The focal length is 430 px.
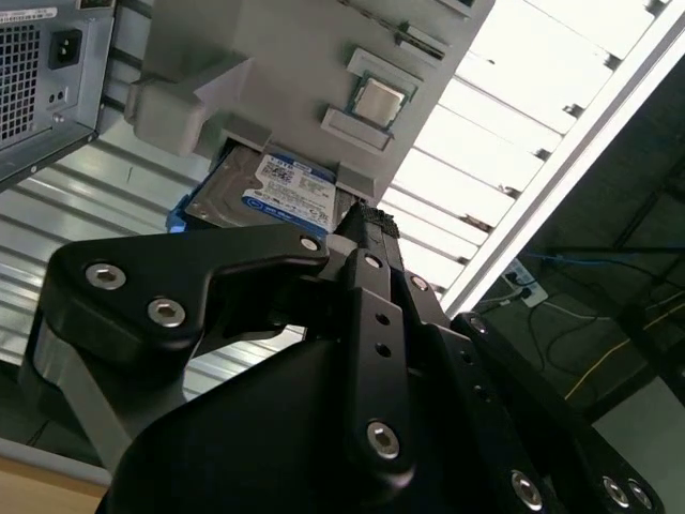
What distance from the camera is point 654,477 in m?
1.460

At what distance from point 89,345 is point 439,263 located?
37.8 cm

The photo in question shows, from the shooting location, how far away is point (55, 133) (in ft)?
1.038

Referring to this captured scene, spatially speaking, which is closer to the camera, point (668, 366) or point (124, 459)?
point (124, 459)

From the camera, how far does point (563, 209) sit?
1263 millimetres

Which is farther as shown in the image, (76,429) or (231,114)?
(231,114)

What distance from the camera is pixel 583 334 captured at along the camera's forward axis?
1.512 m

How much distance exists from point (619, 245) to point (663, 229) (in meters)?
0.134

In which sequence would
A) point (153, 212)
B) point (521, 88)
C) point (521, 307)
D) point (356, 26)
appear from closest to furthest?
point (356, 26)
point (521, 88)
point (153, 212)
point (521, 307)

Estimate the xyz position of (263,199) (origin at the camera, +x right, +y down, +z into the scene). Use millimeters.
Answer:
(-48, -35, 267)

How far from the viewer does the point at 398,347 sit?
8.7cm

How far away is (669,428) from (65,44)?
194.5 centimetres

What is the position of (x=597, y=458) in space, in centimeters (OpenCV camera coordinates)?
(5.2, 4.1, 8.4)

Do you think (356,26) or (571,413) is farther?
(356,26)

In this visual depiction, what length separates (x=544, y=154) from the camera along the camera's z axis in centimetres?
35.8

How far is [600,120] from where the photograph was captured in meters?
0.339

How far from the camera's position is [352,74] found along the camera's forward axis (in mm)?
321

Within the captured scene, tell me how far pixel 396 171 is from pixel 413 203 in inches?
1.52

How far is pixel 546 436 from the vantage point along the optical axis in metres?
0.092

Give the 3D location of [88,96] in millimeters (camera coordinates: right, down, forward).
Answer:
(-201, -126, 335)

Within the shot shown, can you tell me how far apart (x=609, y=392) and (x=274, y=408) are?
200.2 cm

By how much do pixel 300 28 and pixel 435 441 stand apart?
307 millimetres

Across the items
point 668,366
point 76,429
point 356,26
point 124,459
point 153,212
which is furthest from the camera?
point 668,366
